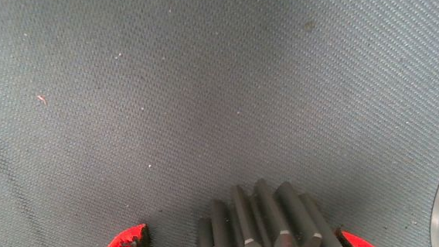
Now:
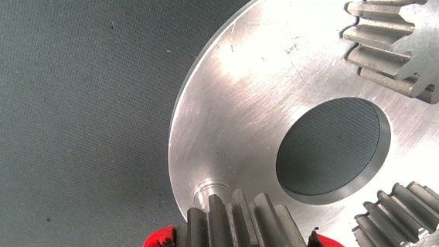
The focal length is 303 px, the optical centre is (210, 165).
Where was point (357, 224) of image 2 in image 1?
out of view
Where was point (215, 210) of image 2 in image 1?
on the gripper
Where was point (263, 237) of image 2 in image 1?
on the gripper
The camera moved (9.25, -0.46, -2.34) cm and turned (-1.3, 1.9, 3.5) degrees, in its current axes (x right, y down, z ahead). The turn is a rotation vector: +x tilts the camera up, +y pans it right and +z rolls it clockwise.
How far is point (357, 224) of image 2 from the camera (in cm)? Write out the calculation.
In image 1: out of view, so can't triangulate
Depth by eye ~ 14.6 cm
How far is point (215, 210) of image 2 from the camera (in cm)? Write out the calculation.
In image 1: it moves with the camera, so can't triangulate
Depth by eye ~ 8.7 cm
